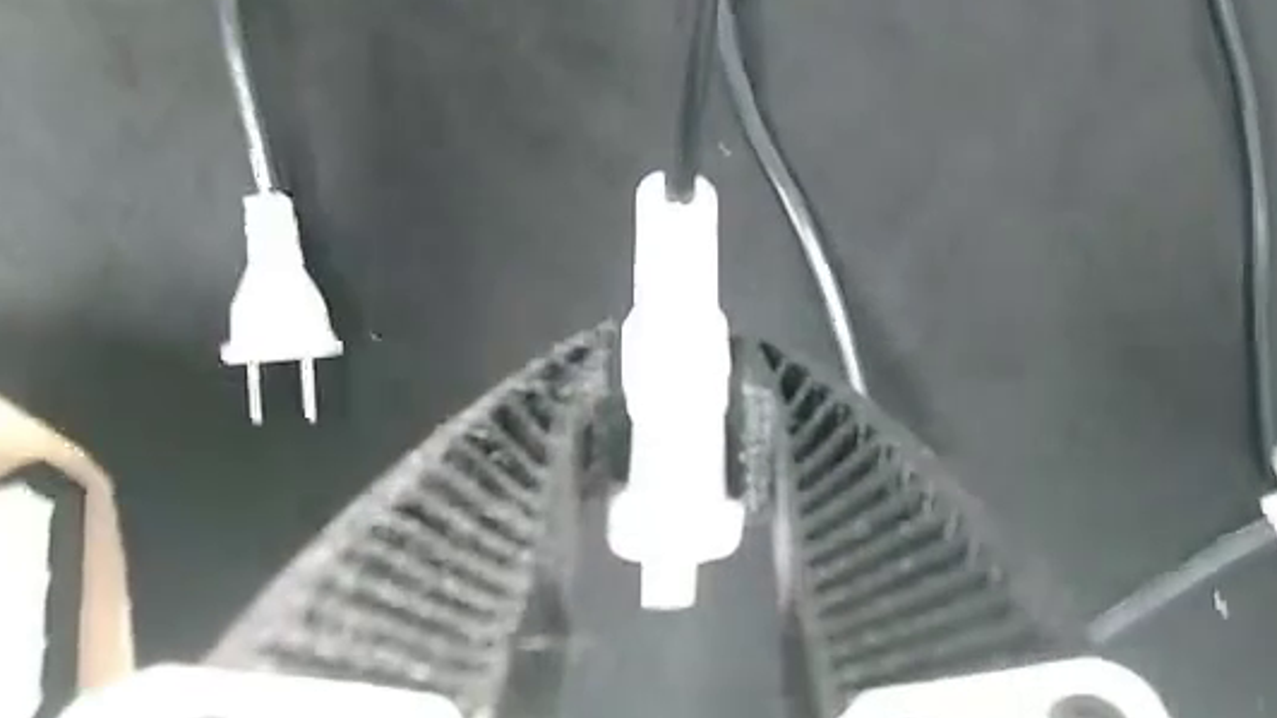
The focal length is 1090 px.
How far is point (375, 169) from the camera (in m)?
0.265
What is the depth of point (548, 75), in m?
0.265
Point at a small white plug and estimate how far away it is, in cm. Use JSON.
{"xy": [279, 315], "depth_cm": 25.3}
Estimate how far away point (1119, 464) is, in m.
0.254
